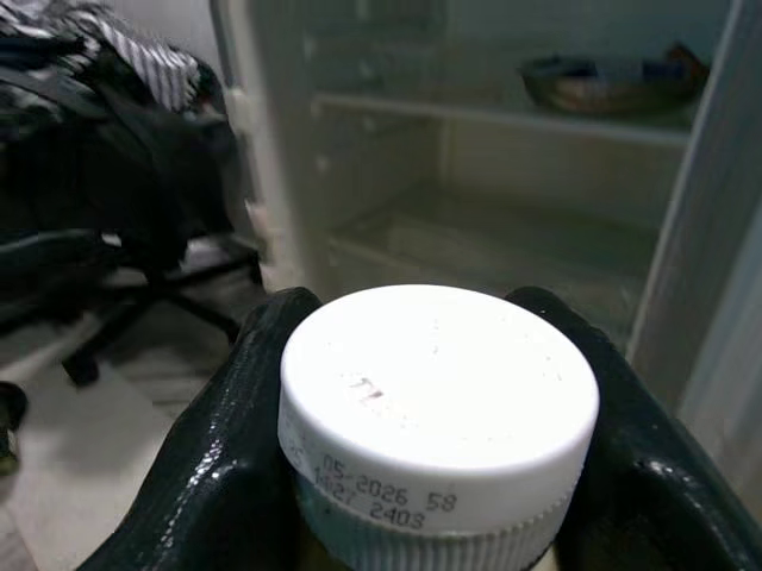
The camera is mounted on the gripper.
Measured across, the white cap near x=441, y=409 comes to 3.7cm.
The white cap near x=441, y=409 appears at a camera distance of 5.5cm.
